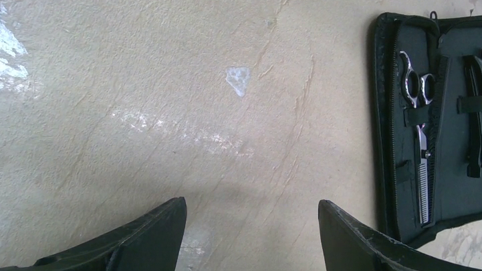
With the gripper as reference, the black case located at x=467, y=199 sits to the right.
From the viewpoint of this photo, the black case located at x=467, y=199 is 31.1 cm away.
